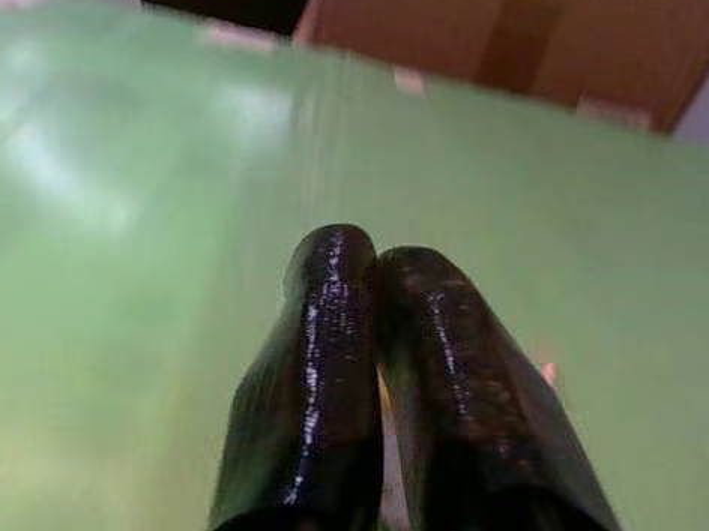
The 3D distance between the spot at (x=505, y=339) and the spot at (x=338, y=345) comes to 0.8 inches.
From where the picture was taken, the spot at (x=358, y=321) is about 2.8 inches away.
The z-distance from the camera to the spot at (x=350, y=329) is 2.7 inches.
